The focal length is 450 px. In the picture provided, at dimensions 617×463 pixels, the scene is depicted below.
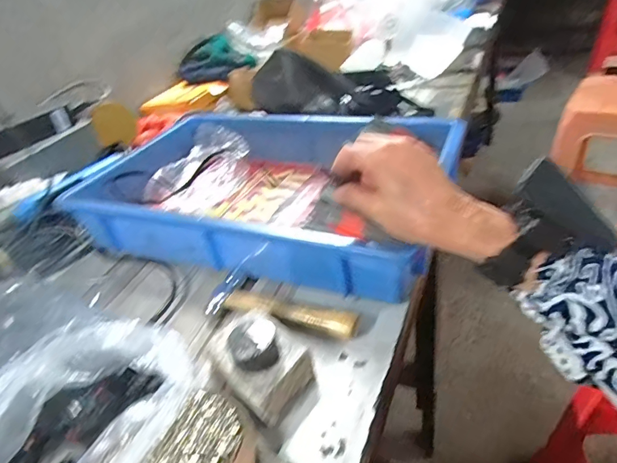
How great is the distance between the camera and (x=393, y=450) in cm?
95.9

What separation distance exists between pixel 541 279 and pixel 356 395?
0.525 feet

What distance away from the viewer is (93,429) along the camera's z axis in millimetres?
338

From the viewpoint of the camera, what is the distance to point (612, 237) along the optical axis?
10.96 inches

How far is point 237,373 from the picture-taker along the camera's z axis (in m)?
0.349

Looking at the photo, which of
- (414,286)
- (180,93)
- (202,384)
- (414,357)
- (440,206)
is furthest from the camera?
(180,93)

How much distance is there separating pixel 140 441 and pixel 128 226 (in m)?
0.258

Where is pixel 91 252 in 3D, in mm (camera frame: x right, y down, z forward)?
(-274, 27, 563)

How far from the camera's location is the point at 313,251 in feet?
1.339

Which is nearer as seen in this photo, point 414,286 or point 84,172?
point 414,286

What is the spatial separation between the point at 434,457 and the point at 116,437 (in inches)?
32.11

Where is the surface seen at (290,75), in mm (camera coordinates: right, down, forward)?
(-33, -278, 797)

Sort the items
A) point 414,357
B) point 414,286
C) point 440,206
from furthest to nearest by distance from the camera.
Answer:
point 414,357, point 414,286, point 440,206

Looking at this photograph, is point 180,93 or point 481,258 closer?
point 481,258

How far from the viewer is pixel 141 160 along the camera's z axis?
27.60 inches

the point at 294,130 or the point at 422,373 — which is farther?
the point at 422,373

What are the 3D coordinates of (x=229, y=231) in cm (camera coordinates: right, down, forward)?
(-7.7, 0.0, 43.5)

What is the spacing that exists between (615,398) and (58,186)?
0.628m

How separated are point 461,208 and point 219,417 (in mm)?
231

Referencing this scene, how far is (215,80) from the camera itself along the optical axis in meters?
0.947

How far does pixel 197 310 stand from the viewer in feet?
1.482

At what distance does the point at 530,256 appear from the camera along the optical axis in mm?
299

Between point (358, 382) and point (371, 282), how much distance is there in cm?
9.5
